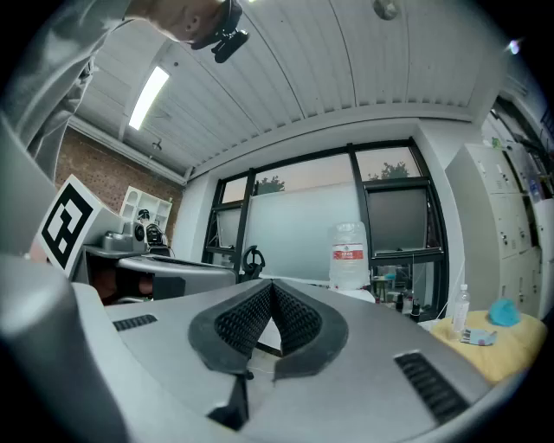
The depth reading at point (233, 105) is 1.43 metres.
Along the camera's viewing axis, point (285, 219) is 1.79 metres out.
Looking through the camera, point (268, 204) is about 2.01 metres away.
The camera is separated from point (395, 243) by 1.12 metres.
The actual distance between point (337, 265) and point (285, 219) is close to 1.09 metres.
